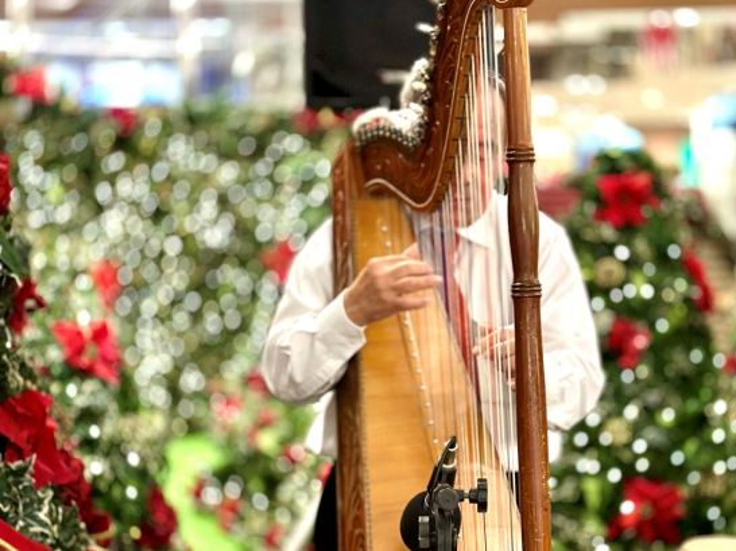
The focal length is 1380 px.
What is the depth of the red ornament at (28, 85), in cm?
610.2
